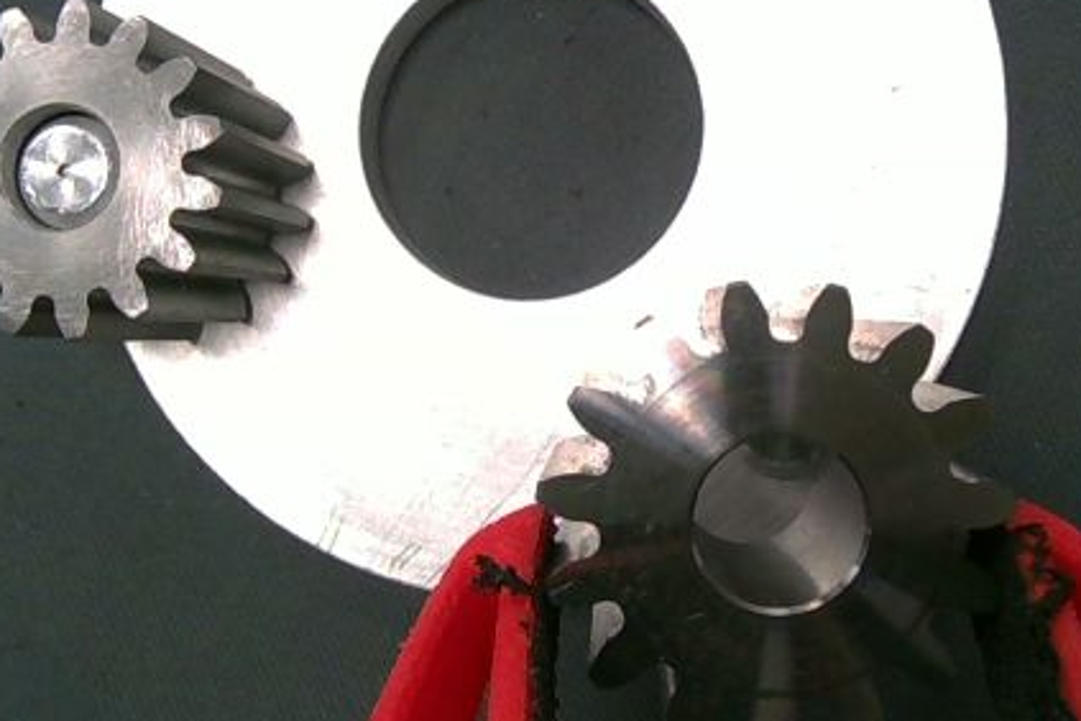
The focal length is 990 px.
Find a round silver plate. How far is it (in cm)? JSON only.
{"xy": [387, 405], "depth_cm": 14.6}
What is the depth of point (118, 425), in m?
0.155
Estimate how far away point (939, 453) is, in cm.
8.6
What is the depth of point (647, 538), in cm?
8.5
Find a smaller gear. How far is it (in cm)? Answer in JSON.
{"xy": [778, 499], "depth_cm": 9.0}
